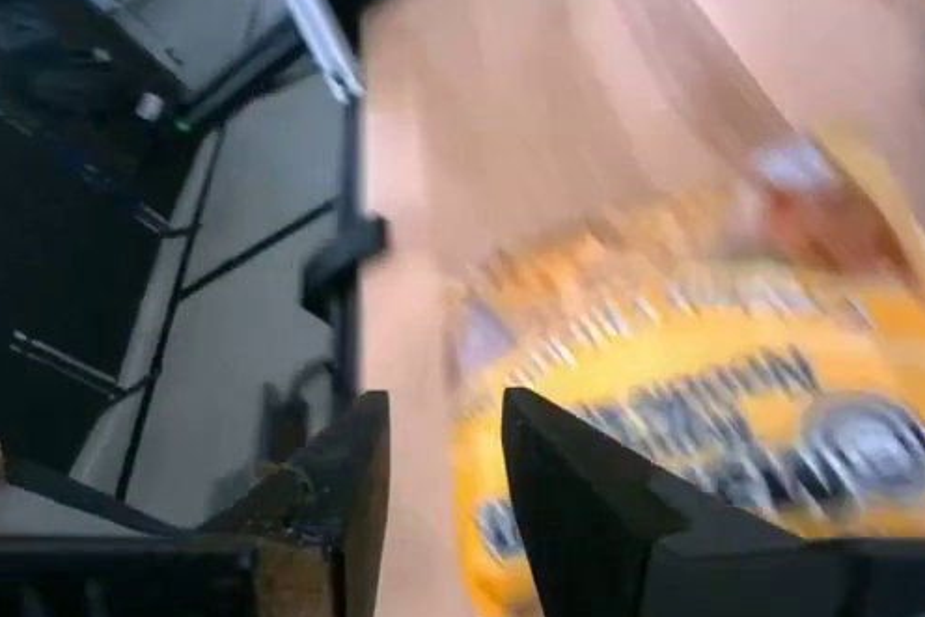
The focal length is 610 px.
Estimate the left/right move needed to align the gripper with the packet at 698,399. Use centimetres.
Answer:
About 6.3 cm to the right, I think.
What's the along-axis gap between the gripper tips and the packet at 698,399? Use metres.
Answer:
Around 0.030 m forward.
